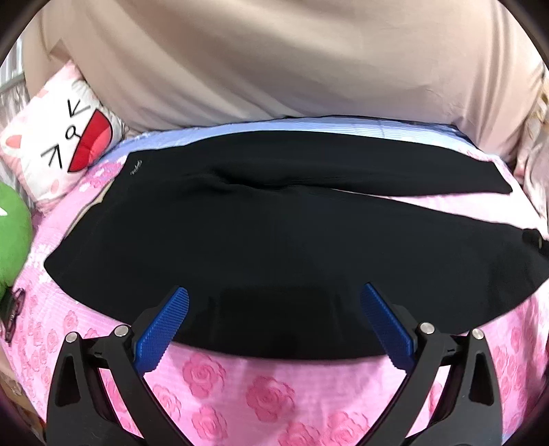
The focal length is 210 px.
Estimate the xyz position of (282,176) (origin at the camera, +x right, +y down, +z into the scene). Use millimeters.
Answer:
(11, -61, 268)

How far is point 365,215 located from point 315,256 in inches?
3.29

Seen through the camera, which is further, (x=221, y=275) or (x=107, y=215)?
(x=107, y=215)

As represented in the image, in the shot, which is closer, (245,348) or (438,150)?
(245,348)

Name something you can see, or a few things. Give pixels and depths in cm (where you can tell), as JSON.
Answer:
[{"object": "pink rose-print bed sheet", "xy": [240, 388], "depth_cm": 12.7}, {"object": "beige sheet", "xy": [275, 62], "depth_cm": 30.0}, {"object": "white cat-face pillow", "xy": [58, 141]}, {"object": "green cushion", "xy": [14, 237]}]

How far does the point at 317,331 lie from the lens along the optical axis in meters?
0.153

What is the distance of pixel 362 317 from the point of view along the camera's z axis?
0.513 ft

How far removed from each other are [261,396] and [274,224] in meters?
0.171

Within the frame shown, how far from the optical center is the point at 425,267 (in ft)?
0.584

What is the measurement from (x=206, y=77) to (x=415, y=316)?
20.45 inches

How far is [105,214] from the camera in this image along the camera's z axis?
26.7 cm

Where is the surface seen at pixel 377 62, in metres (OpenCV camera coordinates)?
(0.191, -0.296, 0.266)

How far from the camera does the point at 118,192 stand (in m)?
0.319

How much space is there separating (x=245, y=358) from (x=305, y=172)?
220 mm

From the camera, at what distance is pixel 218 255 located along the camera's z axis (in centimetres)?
21.0

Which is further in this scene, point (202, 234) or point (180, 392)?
point (202, 234)

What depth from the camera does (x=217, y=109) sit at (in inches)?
16.92

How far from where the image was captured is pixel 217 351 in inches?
5.80
